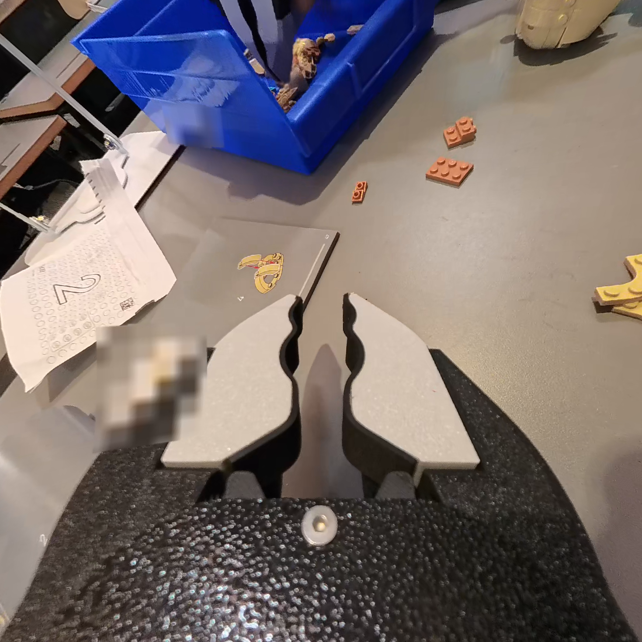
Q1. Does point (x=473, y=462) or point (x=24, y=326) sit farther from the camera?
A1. Point (x=24, y=326).

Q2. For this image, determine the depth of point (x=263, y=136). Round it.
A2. Approx. 0.23 meters.

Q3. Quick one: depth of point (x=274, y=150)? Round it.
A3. Approx. 0.24 meters.

